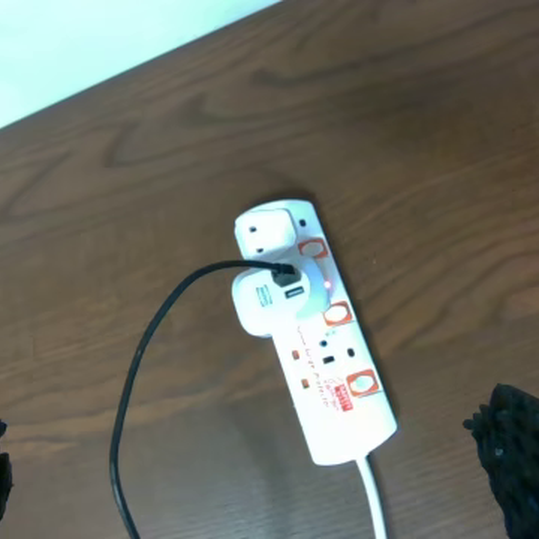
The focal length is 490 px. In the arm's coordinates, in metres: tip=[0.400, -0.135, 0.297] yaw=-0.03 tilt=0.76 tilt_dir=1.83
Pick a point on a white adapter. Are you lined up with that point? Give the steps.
White adapter: pixel (295, 307)
Spot straight below the gripper: (322, 422)
Gap right in the picture ≈ -0.011 m
Gap up in the picture ≈ 0.079 m
Picture right, in the arm's axes = (cos(yaw), sin(yaw)) = (cos(-0.03), sin(-0.03)) = (1.000, -0.030)
Picture up, in the arm's axes = (-sin(yaw), cos(yaw)) = (0.030, 1.000)
Move = gap right × picture right + gap up × picture up = -0.011 × (1.000, -0.030) + 0.079 × (0.030, 1.000) = (-0.009, 0.079) m
Goal = tip + move = (0.400, -0.135) + (-0.009, 0.079) = (0.391, -0.056) m
Length of the move = √((-0.009)² + 0.079²) = 0.080 m
Lined up (within 0.02 m)? 0.080 ≥ 0.02, so no
